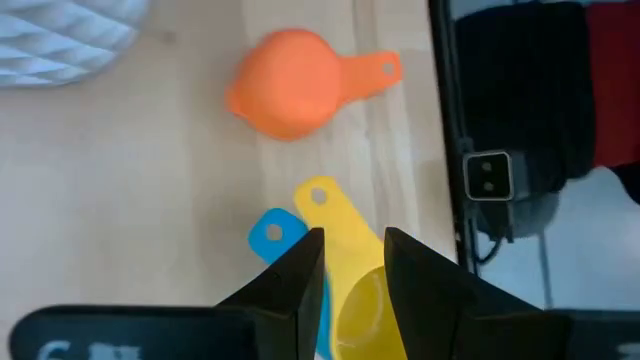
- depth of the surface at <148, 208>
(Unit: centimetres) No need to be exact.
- Somewhere near 19 cm.
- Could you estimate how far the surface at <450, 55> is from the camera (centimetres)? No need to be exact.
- About 32 cm from the camera.
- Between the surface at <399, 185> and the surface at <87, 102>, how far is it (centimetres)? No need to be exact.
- Somewhere around 23 cm.
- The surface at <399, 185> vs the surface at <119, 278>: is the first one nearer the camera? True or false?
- false
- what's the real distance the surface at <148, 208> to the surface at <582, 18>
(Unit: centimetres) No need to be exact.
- Roughly 69 cm.
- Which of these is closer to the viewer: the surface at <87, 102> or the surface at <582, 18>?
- The surface at <87, 102> is nearer.
